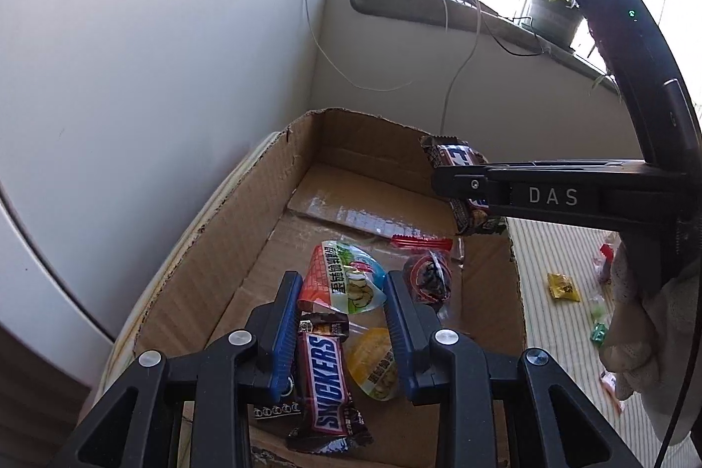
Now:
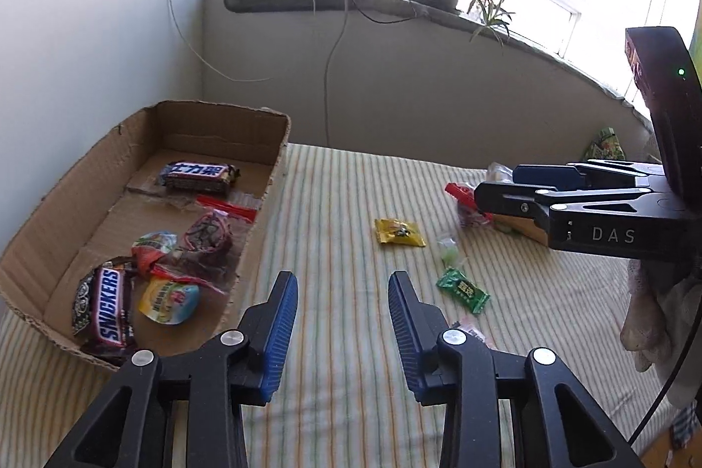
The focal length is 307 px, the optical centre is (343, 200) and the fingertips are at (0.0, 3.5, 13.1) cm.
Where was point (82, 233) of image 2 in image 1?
[241, 269]
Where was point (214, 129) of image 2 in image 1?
[390, 152]
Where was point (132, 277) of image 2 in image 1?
[343, 343]
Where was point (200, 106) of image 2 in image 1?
[375, 121]
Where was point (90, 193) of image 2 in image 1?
[255, 218]
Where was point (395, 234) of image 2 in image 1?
[565, 290]
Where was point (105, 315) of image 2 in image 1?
[326, 402]
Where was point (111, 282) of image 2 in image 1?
[326, 355]
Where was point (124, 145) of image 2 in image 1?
[289, 156]
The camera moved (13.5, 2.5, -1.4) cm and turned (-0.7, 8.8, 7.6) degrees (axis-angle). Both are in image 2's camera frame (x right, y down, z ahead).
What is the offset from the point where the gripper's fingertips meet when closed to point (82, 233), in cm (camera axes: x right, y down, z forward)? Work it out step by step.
In image 1: (241, 269)
Lens distortion: too large to triangulate
Estimated depth ~ 19.1 cm
Right of the camera ~ -22.3 cm
Down from the camera ~ 2.8 cm
From the fingertips = (right, down, depth) - fingertips = (-22.3, 2.8, 19.1) - (0.0, 3.5, 13.1) = (-22.3, -0.7, 6.0) cm
Is that point where the fingertips would close? no
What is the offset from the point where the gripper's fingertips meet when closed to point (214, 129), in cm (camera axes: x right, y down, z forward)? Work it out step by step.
In image 1: (390, 152)
Lens distortion: too large to triangulate
Estimated depth ~ 30.4 cm
Right of the camera ~ -13.9 cm
Down from the camera ~ -7.6 cm
From the fingertips = (right, down, depth) - fingertips = (-13.9, -7.6, 30.4) - (0.0, 3.5, 13.1) = (-13.9, -11.1, 17.3) cm
Is that point where the fingertips would close? no
